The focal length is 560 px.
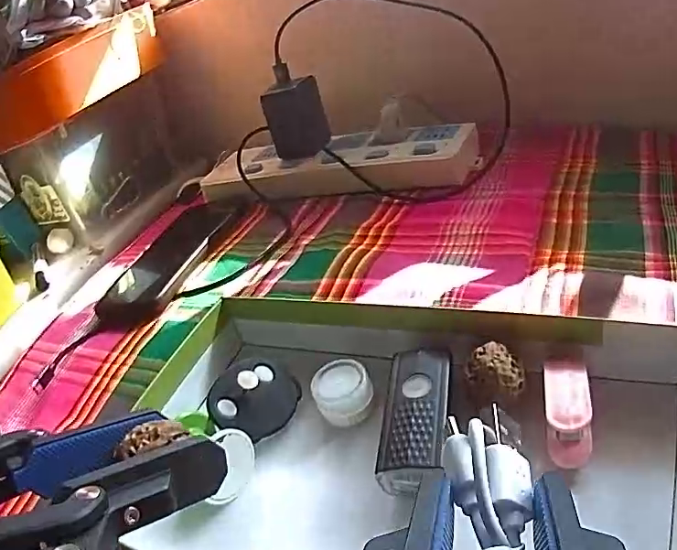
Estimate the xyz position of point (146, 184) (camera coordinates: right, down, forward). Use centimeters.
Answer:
(-23.3, -11.0, 64.4)

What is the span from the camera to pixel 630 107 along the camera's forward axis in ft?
1.430

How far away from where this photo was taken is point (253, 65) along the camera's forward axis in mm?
591

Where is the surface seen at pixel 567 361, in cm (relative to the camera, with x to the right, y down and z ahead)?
(9.3, 3.5, 21.3)

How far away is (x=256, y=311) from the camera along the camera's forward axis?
0.997 ft

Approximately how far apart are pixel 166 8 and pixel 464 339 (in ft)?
1.837

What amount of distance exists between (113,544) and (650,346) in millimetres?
206

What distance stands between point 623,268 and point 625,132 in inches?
8.52

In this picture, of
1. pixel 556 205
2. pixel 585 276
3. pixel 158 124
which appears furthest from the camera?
pixel 158 124

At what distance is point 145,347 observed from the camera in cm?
36.8

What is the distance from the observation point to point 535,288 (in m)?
0.293

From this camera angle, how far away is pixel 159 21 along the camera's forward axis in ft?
1.967

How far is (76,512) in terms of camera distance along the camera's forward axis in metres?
0.115

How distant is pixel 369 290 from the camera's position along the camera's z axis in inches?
13.20

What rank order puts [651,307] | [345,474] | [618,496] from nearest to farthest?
[618,496] → [345,474] → [651,307]

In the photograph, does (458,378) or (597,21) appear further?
(597,21)

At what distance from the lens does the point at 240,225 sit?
0.484 metres

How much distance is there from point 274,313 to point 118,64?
401 mm

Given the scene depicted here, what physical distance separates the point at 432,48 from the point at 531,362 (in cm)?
36.3

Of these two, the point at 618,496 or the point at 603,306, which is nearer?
the point at 618,496

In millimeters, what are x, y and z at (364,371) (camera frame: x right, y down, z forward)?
(11, 43, 252)

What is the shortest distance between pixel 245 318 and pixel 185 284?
0.127 meters

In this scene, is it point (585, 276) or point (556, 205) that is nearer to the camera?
point (585, 276)
